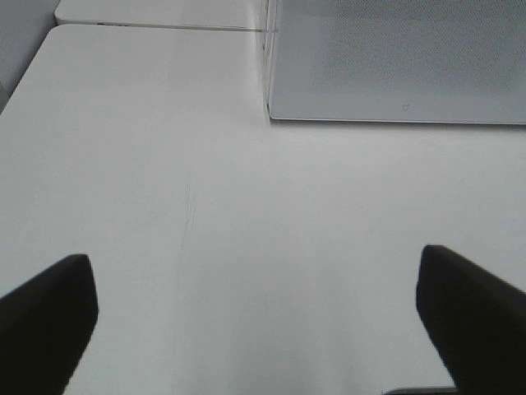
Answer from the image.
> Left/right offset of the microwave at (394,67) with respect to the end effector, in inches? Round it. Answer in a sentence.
With respect to the gripper tips, the lateral displacement of the microwave at (394,67) is 6 in right.
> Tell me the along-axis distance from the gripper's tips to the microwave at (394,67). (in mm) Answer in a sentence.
Measured along the approach axis, the fingertips are short of the microwave at (394,67) by 391 mm.
